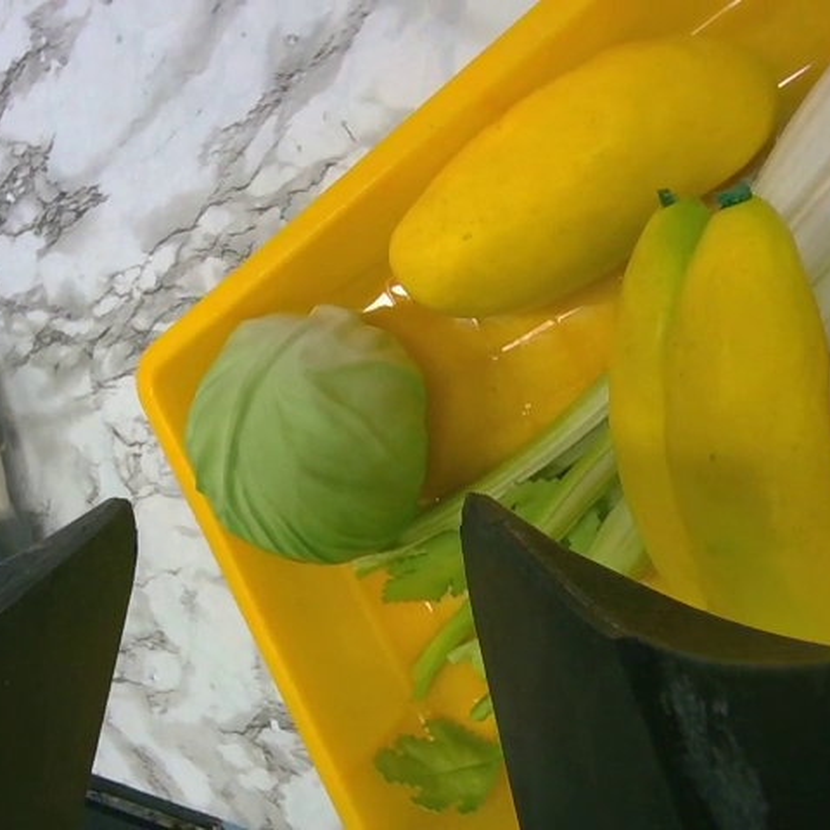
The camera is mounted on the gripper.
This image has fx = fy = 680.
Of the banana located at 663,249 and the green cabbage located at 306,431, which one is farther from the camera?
green cabbage
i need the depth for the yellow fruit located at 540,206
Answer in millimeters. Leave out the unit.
198
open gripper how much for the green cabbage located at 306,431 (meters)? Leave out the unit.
0.088
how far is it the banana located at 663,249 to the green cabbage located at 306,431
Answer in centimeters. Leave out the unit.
11.8
